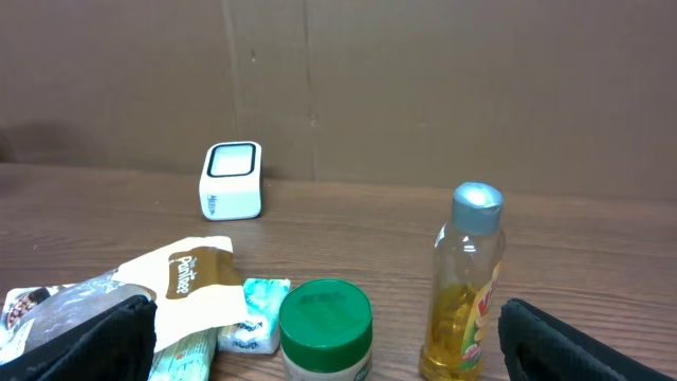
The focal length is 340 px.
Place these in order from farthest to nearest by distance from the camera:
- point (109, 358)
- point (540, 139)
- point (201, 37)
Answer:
point (201, 37) > point (540, 139) > point (109, 358)

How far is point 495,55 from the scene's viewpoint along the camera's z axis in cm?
50.6

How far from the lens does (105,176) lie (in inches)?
27.87

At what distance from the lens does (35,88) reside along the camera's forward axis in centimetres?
73.0

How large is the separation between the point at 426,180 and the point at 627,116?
0.305m

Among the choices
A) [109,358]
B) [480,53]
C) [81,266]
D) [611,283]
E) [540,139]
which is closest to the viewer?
[109,358]

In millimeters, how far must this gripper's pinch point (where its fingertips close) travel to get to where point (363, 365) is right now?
161

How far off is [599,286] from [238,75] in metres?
0.602

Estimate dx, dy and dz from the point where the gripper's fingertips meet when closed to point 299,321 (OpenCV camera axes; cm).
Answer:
(-2.3, 5.2, 13.2)

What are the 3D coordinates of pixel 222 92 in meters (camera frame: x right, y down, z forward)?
(-0.207, -0.177, 0.629)

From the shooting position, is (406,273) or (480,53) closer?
(406,273)

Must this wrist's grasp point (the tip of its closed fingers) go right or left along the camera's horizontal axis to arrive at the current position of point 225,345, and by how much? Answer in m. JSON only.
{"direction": "left", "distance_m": 0.097}

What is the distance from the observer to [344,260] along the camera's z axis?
42.6 centimetres

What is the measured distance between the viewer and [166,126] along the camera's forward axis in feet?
2.262

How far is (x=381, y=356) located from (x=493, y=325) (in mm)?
116

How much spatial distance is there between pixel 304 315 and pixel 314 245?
0.753ft

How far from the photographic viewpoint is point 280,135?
63.9 centimetres

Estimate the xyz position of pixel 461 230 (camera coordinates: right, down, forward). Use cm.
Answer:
(8.2, 2.7, 22.3)

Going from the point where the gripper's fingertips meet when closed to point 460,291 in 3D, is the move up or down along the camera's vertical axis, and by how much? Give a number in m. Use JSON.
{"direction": "down", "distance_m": 0.035}

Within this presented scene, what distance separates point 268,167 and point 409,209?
0.291 m

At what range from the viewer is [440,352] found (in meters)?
0.261

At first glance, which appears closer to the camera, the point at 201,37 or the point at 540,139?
the point at 540,139

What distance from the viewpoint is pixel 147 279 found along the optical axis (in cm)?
31.6

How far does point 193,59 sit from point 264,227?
34.3cm

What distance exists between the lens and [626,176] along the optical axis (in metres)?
0.537

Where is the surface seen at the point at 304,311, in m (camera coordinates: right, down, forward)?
(-0.021, 0.084, 0.234)
